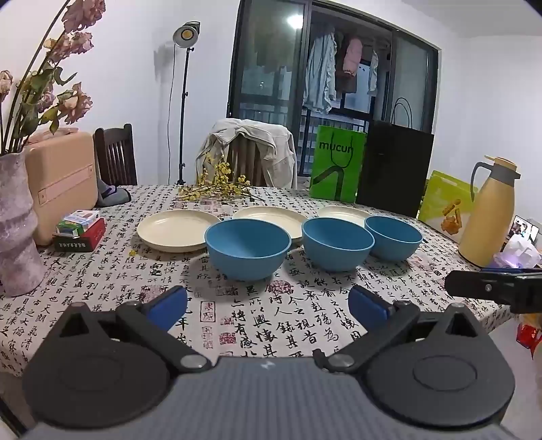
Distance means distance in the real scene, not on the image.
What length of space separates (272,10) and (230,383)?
9.092 feet

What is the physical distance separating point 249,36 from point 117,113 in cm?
157.4

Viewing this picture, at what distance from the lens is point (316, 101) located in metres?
2.79

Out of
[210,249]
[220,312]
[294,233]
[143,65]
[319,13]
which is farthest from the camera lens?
[319,13]

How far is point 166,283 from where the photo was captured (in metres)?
0.41

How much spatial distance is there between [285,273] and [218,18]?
233.2 centimetres

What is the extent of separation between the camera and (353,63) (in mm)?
2521

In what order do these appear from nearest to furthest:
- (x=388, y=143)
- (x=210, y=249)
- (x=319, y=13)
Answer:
1. (x=210, y=249)
2. (x=388, y=143)
3. (x=319, y=13)

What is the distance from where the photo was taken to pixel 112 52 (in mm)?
866

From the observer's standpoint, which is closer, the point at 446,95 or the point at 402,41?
the point at 402,41

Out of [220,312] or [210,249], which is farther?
[210,249]

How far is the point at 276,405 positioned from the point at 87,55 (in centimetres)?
123.9

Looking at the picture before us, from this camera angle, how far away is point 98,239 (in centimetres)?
50.1

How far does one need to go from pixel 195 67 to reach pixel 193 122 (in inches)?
19.38

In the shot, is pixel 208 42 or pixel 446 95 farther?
pixel 446 95

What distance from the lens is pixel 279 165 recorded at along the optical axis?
1589 millimetres

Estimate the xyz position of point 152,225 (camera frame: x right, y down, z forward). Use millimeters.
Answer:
(-288, 1, 582)

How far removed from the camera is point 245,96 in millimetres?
2192

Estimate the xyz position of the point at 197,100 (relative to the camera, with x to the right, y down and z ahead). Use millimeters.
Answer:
(-598, -1040, 1878)

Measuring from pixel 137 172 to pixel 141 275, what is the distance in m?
1.43

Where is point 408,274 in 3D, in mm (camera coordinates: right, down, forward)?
(319, 113, 508)

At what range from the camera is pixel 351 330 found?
35.2 cm

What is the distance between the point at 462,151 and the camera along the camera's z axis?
8.040 ft
